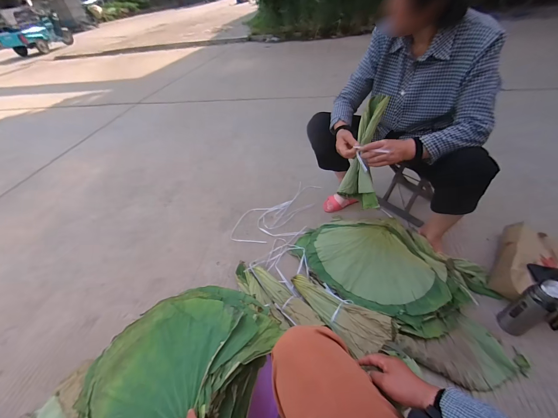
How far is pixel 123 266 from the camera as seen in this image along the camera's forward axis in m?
1.312

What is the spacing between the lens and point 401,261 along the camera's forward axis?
42.72 inches

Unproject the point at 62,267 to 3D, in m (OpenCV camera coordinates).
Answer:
(-1.142, 0.307, 1.353)

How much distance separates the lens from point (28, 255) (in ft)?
4.694

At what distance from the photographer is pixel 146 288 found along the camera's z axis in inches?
46.60

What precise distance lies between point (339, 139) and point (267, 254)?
25.22 inches

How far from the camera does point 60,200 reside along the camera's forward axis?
1.726m

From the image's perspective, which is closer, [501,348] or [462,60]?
[462,60]

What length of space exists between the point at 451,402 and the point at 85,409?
82.3 centimetres

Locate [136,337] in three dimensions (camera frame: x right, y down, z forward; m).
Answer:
(-0.399, 0.360, 0.718)

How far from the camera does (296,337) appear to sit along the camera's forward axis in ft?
1.748

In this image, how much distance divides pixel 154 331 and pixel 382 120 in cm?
113.0

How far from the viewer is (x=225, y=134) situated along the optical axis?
2629 mm

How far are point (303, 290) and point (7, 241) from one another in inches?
70.97

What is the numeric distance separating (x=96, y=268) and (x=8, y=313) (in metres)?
0.353

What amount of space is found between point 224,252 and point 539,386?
1230 millimetres

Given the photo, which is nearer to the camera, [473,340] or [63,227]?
[473,340]

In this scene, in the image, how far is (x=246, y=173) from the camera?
1.843 metres

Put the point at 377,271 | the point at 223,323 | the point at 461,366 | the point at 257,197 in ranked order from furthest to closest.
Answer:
the point at 257,197 > the point at 377,271 > the point at 461,366 > the point at 223,323

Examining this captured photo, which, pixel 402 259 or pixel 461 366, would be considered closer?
pixel 461 366

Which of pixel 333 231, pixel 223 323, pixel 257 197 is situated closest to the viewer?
pixel 223 323

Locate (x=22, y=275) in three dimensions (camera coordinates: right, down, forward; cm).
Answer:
(-131.1, 34.1, 131.5)

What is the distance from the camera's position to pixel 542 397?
774mm
